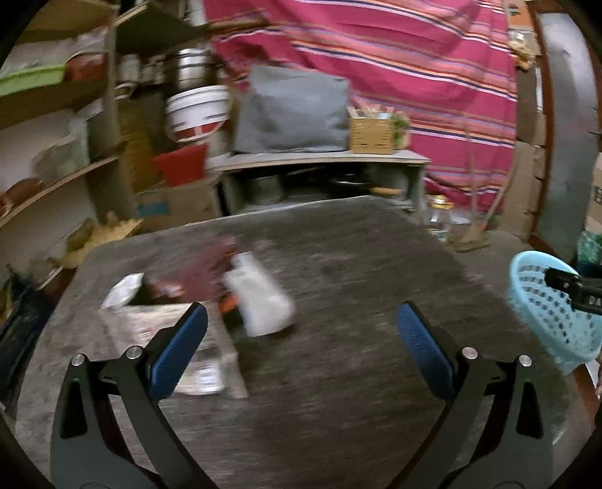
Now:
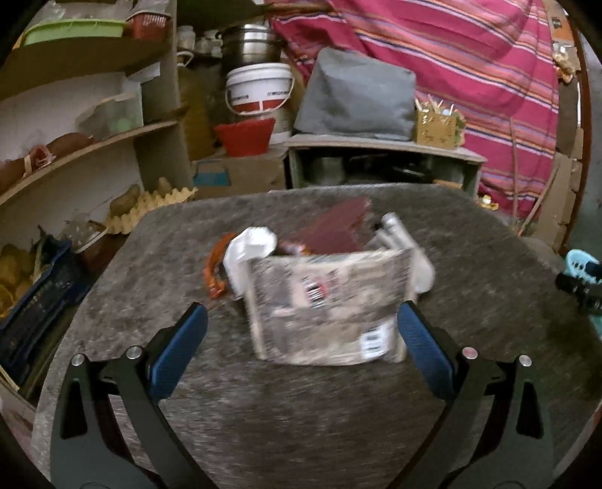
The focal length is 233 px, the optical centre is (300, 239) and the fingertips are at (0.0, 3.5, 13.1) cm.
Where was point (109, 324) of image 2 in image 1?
[58, 351]
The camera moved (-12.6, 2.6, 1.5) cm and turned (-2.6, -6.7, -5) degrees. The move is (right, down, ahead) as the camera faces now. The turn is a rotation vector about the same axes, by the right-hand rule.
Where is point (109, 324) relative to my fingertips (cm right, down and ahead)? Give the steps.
Match in image 1: (58, 351)
Lens distortion: too large to triangulate
Depth by eye: about 19.3 cm
Right of the camera: about -22.8 cm
Down from the camera: about 10.0 cm
From the fingertips = (right, down, depth) - fingertips = (-22.8, 10.0, 19.3) - (0.0, 3.5, 13.1) = (-22.8, 6.5, 6.2) cm
Between the fingers? no
